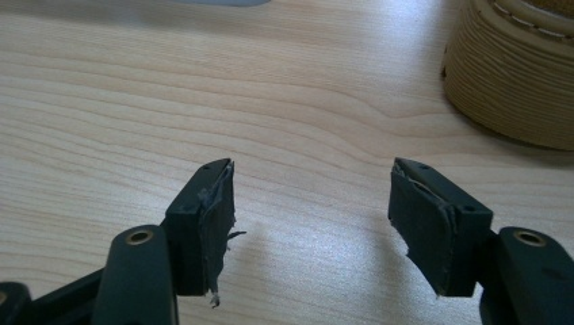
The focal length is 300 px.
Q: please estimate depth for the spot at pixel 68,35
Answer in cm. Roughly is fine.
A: Its depth is about 21 cm.
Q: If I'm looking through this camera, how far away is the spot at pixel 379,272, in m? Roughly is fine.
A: It's about 0.11 m away.
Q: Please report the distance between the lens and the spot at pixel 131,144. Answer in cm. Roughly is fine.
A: It's about 15 cm away.
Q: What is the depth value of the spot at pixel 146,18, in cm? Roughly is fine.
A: 21 cm or so.
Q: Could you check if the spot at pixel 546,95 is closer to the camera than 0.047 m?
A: no
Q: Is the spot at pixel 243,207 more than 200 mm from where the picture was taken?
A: no
